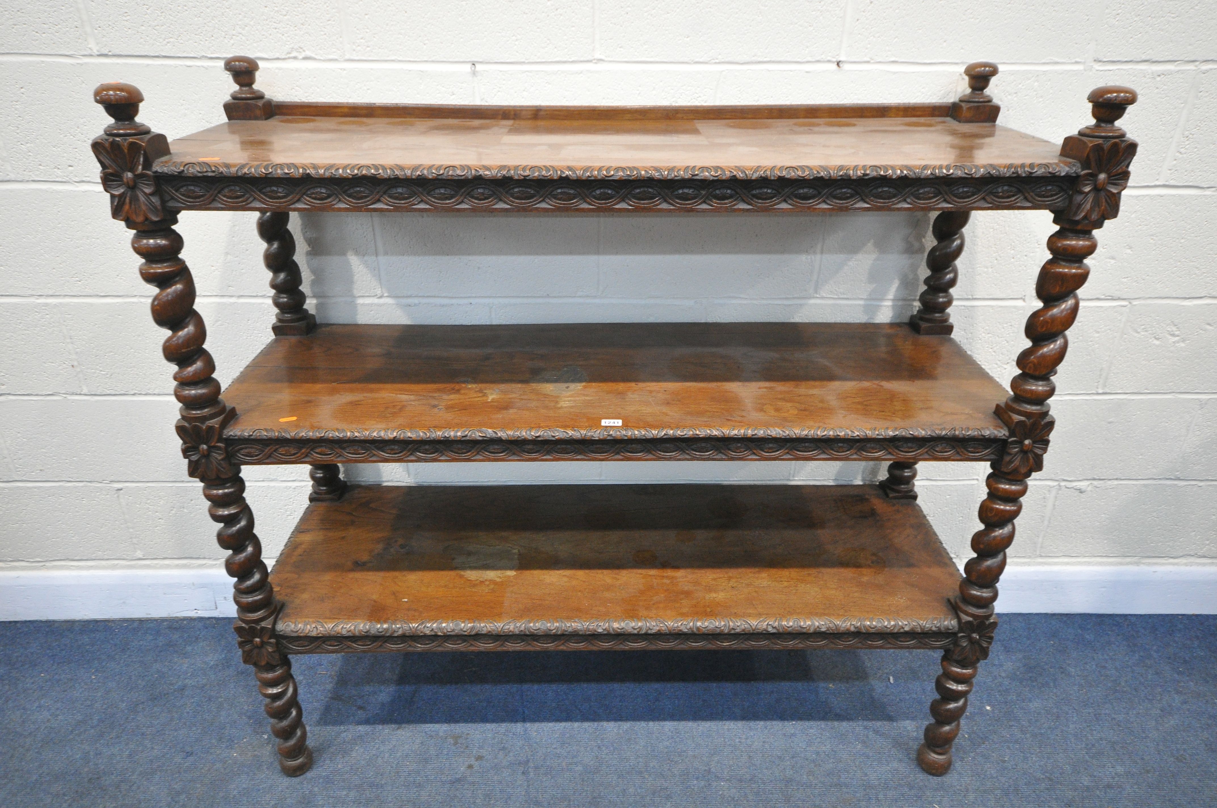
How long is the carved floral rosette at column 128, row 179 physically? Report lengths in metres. 0.12
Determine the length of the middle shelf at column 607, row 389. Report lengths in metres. 1.29
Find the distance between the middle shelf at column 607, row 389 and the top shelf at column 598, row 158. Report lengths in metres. 0.41
